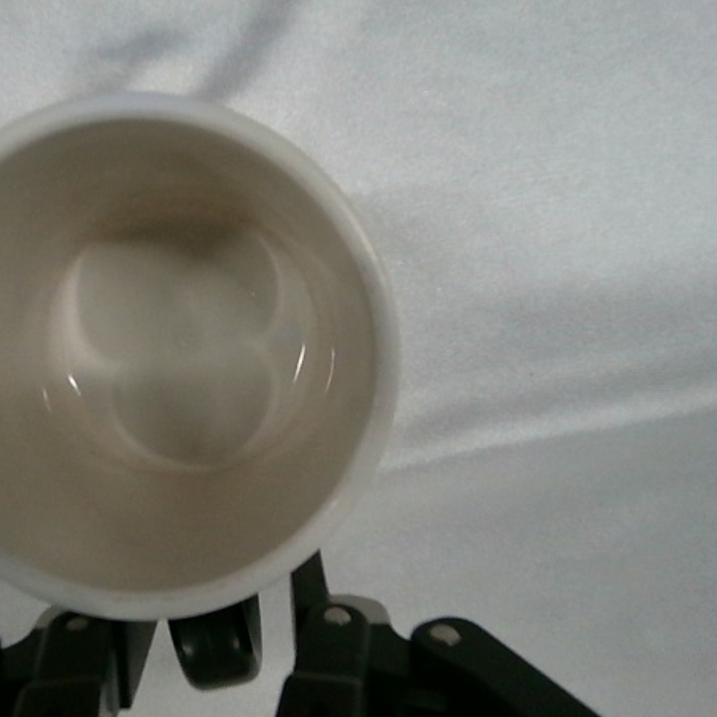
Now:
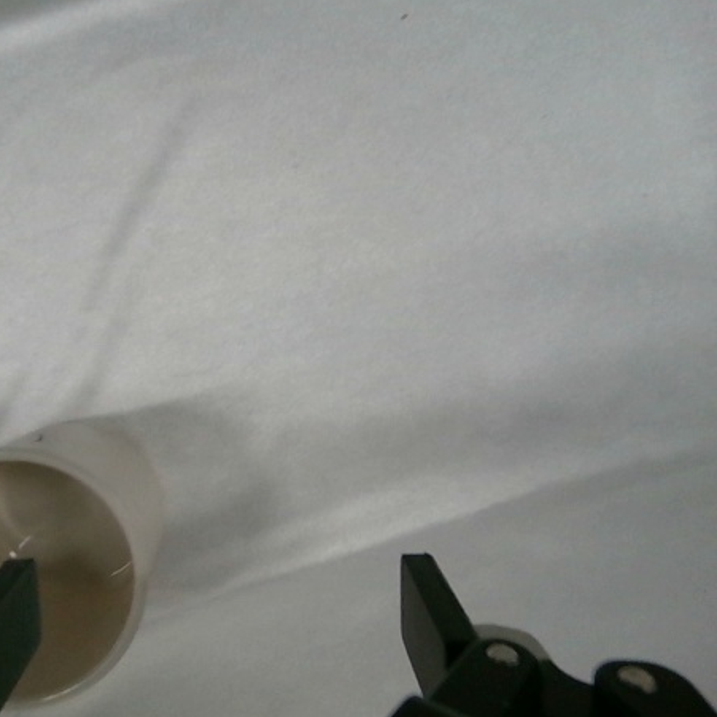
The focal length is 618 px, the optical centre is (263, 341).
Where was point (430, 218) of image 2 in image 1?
out of view
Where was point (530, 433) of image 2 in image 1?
out of view
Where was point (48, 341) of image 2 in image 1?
[200, 39]
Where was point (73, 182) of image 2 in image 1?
out of view
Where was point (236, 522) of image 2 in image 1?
[444, 361]
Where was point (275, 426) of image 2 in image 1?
[525, 223]
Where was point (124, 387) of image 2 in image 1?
[306, 128]
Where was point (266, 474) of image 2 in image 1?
[500, 295]
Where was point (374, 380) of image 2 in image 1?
[682, 175]
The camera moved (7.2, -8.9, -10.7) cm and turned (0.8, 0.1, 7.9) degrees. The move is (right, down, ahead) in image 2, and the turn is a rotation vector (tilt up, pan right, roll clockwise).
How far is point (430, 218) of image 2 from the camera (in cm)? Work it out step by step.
In image 1: out of view, so can't triangulate
Estimated depth ≈ 30.4 cm
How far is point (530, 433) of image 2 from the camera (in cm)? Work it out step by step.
In image 1: out of view, so can't triangulate
Estimated depth ≈ 30.8 cm
